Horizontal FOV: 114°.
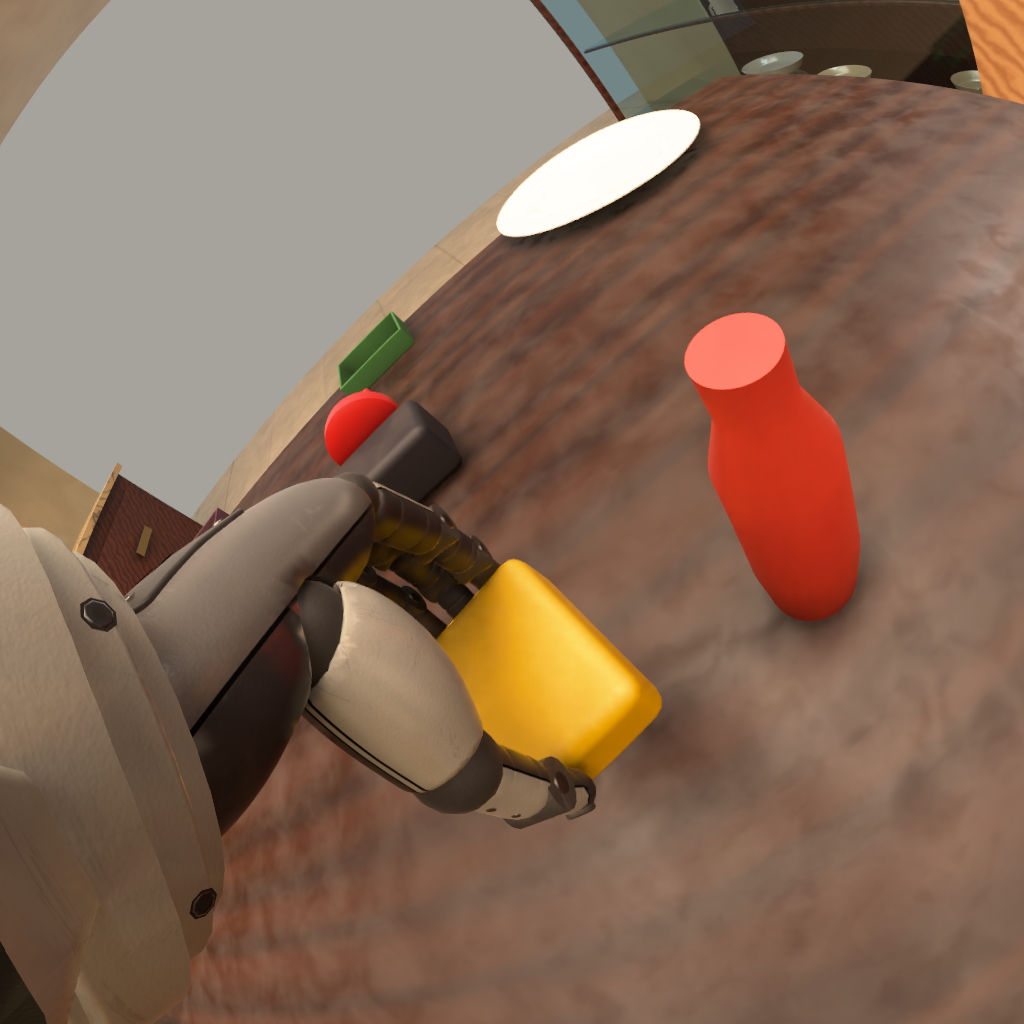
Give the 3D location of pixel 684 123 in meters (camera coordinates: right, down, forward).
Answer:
(0.194, -0.438, 0.440)

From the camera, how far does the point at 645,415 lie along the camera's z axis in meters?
0.290

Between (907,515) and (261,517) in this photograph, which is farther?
(907,515)

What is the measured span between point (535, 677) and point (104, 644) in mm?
117

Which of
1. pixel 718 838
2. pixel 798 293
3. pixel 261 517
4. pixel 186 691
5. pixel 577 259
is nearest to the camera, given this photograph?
pixel 186 691

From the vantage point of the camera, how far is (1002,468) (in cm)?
14.6

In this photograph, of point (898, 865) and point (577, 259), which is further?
point (577, 259)

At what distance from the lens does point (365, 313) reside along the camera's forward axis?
3550mm

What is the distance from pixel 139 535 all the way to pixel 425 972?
2.819 meters

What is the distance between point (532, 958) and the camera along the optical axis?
0.166 metres

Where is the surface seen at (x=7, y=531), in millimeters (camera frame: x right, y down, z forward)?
(-47, 2, 31)

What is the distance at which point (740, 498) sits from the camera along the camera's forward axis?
4.91 inches

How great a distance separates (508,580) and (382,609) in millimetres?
87

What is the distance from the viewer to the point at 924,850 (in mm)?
107

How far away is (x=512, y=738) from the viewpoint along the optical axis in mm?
132

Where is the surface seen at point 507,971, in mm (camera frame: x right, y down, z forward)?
(-2, 208, 167)

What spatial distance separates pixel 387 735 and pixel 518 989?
20.0 centimetres

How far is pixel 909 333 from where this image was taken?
0.201 meters

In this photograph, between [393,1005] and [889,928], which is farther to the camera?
[393,1005]

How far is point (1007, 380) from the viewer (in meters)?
0.156

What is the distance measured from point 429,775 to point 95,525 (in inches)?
113.41

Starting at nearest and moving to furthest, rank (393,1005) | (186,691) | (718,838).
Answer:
1. (186,691)
2. (718,838)
3. (393,1005)

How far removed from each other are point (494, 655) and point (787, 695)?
0.117 m
